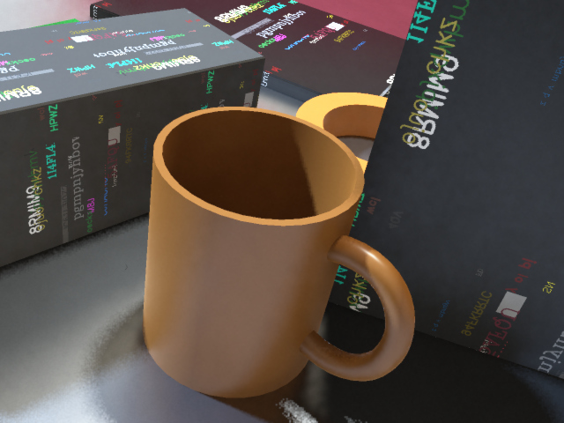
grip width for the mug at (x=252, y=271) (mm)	87
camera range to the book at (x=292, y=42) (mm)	516
